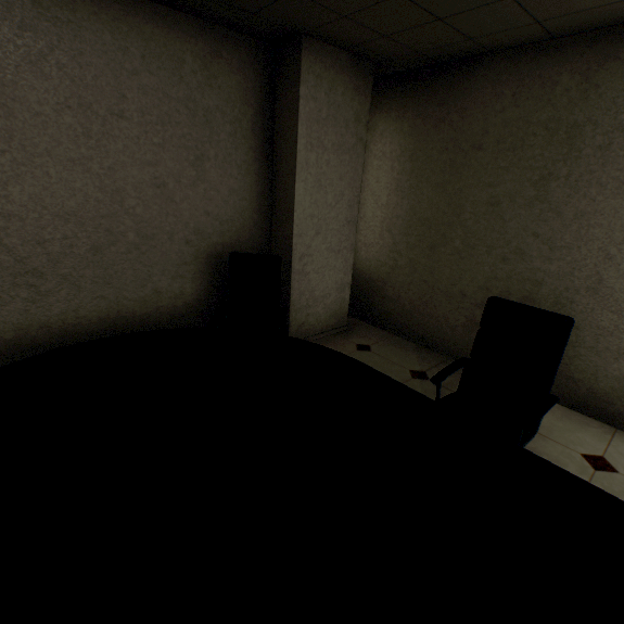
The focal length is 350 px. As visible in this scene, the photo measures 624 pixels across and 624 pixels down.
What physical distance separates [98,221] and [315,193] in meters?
2.02

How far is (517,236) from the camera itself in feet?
10.9

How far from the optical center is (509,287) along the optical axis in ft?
11.3

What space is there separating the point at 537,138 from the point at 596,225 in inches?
35.0

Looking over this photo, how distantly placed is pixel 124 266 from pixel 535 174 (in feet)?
12.1

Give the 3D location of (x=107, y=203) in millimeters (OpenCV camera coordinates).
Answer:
(-1639, -874, 2727)

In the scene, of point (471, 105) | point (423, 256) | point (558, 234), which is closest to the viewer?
point (558, 234)

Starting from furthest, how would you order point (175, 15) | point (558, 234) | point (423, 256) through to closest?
point (423, 256)
point (558, 234)
point (175, 15)

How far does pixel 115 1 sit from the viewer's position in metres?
2.39

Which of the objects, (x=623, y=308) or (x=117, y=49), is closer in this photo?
(x=117, y=49)

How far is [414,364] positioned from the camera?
386 centimetres

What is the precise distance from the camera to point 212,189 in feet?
10.7

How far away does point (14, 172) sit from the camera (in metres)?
2.30

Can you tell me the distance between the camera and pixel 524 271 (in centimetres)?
333

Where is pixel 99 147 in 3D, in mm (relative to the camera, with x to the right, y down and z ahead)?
(-1619, -1257, 2578)

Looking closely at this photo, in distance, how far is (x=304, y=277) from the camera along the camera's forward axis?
3.86 meters

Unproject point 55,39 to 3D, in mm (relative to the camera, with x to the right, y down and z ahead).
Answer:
(-1708, -1817, 2243)

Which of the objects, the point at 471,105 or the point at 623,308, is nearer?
the point at 623,308

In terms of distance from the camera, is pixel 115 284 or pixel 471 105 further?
pixel 471 105

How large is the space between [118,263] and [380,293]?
10.1 feet

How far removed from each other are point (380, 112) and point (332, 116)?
3.29ft

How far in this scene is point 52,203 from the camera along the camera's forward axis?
2.49m

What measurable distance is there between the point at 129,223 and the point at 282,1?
202 cm
